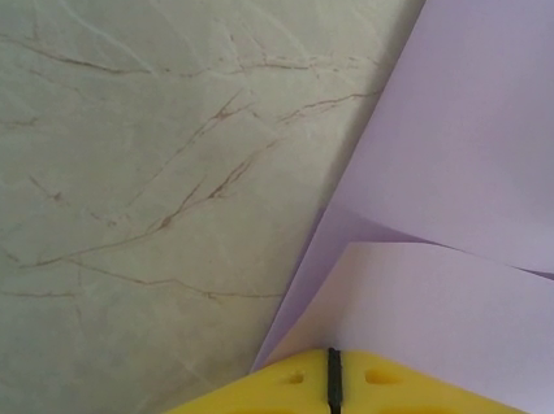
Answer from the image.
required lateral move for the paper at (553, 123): right
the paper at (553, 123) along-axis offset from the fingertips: 1.2 inches
